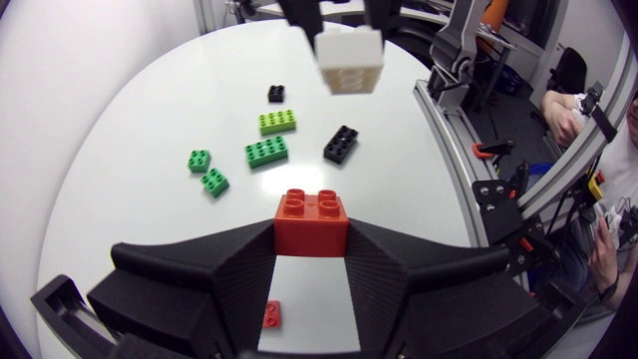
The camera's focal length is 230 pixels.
### Out of the point at (160,130) and the point at (375,24), which is closer in?
the point at (375,24)

### From where this photo was taken, how far away is the point at (454,90)?
13.8 inches

### How far away from the viewer does the point at (407,132) sit?
15.4 inches

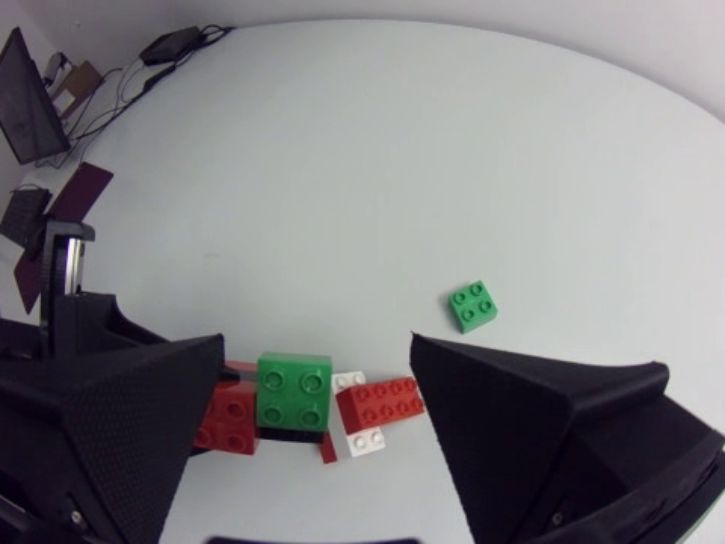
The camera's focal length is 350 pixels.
### Out of the point at (399,108) and the point at (272,251), which is closer in?
the point at (272,251)

### From where this photo was taken, how far away is the point at (514,52)?
16.7 inches

### How far away from the viewer does the point at (257,528) sit?
9.2 inches

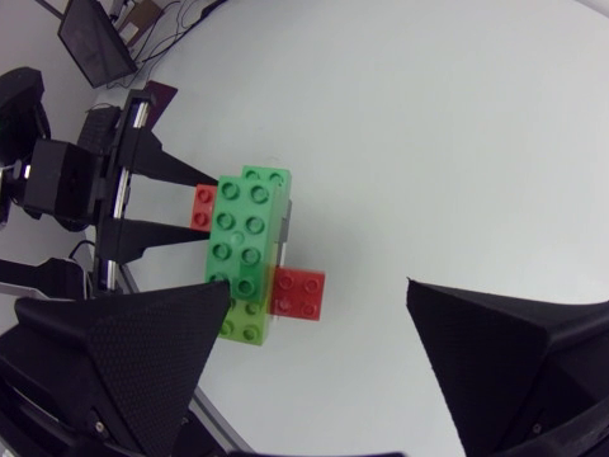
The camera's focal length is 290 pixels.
### Out of the point at (426,111) and the point at (420,391), which is closer in?
the point at (420,391)

### From where this photo was taken, how far away is the point at (185,140)?
19.4 inches

### How far away from the viewer does the point at (558,222) sit?
7.9 inches

